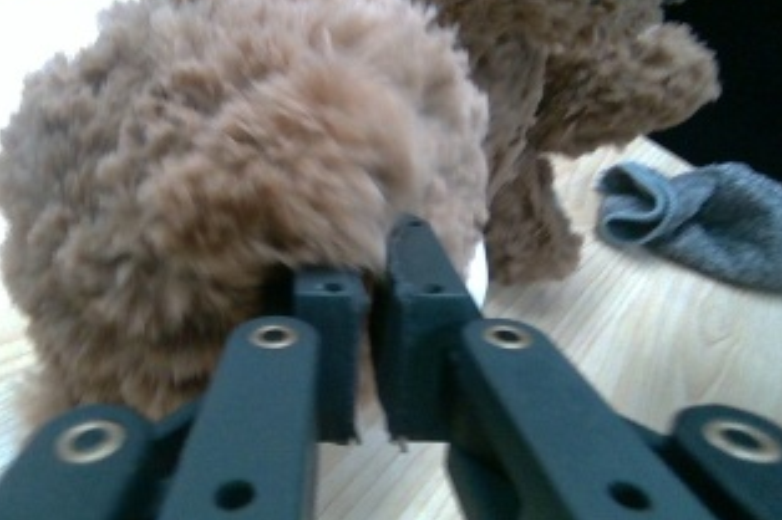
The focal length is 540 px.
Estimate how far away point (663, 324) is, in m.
0.324
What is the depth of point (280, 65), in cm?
9.1
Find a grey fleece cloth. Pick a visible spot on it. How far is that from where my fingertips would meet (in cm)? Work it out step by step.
Where the fingertips would meet: at (372, 273), depth: about 11.2 cm
Grey fleece cloth: at (720, 220), depth: about 37.0 cm
Forward = object depth - fingertip depth = 37.0 - 11.2 = 25.8 cm
Right of the fingertips: about 26.4 cm
Down from the fingertips: about -3.2 cm
Total distance = sqrt(forward^2 + right^2 + down^2) = sqrt(25.8^2 + 26.4^2 + (-3.2)^2) = 37.1 cm
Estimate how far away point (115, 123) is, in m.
0.092
